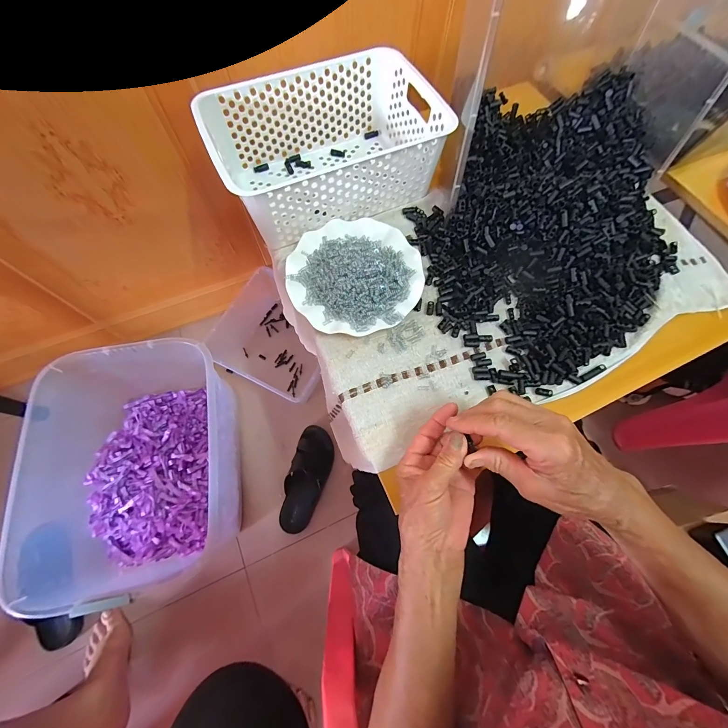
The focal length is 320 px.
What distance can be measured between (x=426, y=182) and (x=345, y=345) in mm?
282

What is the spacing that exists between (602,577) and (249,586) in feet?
2.328

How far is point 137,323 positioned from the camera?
865 mm

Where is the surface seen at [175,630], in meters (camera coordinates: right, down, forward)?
(-0.445, 0.631, 0.756)

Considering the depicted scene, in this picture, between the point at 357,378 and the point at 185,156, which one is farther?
the point at 185,156

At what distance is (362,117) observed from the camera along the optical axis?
53.5cm

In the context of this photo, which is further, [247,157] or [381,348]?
[247,157]

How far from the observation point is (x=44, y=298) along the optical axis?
69.2 centimetres

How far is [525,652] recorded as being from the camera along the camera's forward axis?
316 millimetres

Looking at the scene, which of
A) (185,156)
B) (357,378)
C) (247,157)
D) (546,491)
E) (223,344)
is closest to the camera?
(546,491)

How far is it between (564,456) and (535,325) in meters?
0.233

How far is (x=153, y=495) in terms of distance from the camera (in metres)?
0.706

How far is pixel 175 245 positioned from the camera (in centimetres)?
71.9

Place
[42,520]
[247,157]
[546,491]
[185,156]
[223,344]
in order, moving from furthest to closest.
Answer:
[223,344] → [42,520] → [185,156] → [247,157] → [546,491]

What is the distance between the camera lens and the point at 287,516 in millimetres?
776

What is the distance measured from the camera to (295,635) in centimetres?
70.5

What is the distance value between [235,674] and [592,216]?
0.721 metres

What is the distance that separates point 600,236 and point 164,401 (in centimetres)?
98.6

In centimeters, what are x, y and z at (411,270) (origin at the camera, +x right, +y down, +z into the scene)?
(6.7, -13.1, 44.6)

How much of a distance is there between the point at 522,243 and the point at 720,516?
2.213 feet

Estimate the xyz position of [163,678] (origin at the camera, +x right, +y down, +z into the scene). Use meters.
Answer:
(-0.445, 0.698, 0.710)

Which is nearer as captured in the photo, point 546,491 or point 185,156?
point 546,491

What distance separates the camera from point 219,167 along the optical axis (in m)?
0.378
